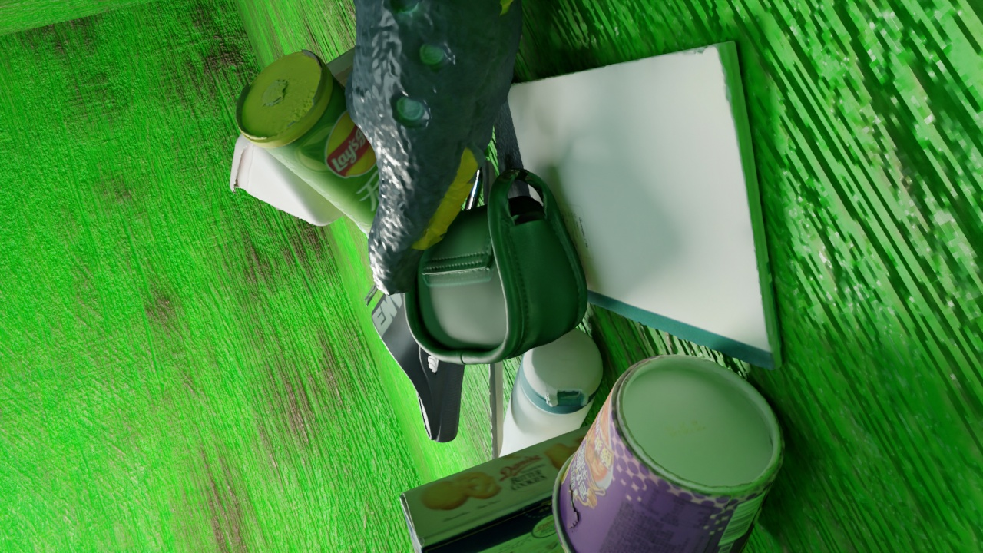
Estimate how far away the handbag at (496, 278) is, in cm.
47.8
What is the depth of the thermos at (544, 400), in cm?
60.5
